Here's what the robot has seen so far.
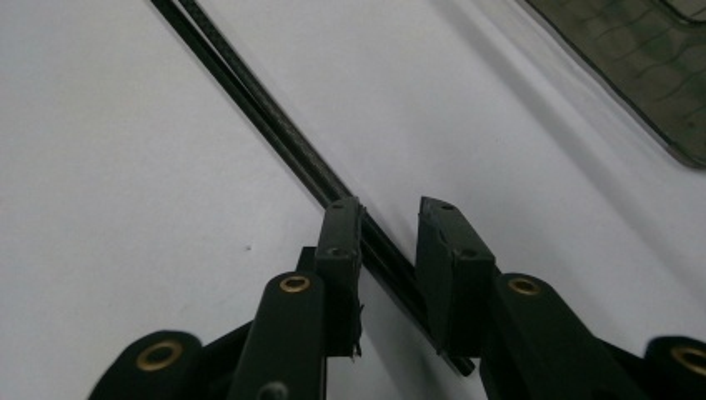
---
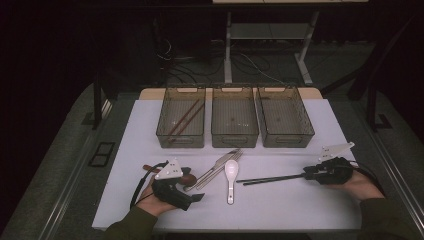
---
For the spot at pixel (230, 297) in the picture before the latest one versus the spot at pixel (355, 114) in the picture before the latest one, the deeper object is the spot at pixel (355, 114) in the picture before the latest one.
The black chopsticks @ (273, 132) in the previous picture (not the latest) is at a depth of 13 cm.
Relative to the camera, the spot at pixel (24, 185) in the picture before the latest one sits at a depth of 12 cm.
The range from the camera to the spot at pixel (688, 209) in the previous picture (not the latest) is 11 cm.
